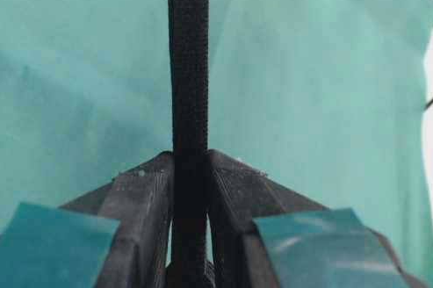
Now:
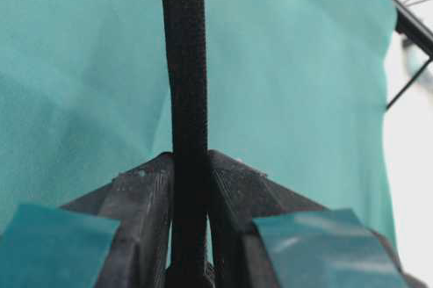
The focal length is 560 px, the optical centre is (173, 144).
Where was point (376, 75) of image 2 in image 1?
[415, 73]
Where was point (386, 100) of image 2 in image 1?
[426, 100]
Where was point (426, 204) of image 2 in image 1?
out of view
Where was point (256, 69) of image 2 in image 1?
[294, 69]
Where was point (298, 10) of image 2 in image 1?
[336, 7]
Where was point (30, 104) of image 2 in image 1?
[68, 106]
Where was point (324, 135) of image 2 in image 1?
[362, 136]
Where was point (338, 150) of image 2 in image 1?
[376, 151]
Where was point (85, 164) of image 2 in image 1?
[122, 166]
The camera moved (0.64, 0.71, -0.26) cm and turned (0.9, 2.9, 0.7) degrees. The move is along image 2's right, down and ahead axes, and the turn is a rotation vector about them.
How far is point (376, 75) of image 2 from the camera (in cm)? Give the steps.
In image 1: (415, 73)
Lens distortion: small
Corrected for the turn = (415, 73) rotated by (-0.9, -2.9, -0.7) degrees = (381, 81)
Disparity in y = 81 - 75 = 6 px, too small to triangulate
Depth ~ 67.2 cm
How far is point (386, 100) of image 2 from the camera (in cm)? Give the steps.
In image 1: (426, 100)
Lens distortion: small
Corrected for the turn = (426, 100) rotated by (-0.9, -2.9, -0.7) degrees = (392, 107)
Disparity in y = 107 - 100 = 7 px, too small to triangulate
Depth ~ 66.7 cm
